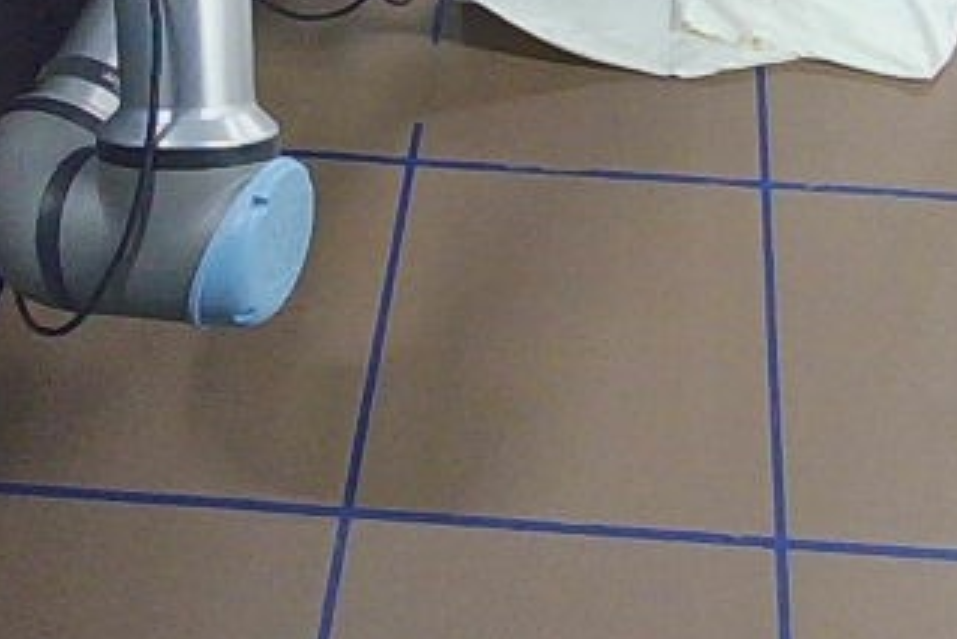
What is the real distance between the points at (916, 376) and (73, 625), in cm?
81.1
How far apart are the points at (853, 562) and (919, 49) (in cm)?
63.6
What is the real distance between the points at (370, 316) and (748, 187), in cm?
43.5
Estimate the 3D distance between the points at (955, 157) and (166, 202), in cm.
89.5
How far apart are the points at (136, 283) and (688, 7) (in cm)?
83.9
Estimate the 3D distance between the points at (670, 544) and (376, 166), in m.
0.525
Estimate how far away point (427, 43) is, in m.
1.353
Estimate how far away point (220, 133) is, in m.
0.700
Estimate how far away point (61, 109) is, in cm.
78.0
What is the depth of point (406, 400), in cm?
108.5
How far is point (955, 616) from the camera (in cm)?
96.8
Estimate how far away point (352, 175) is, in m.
1.237
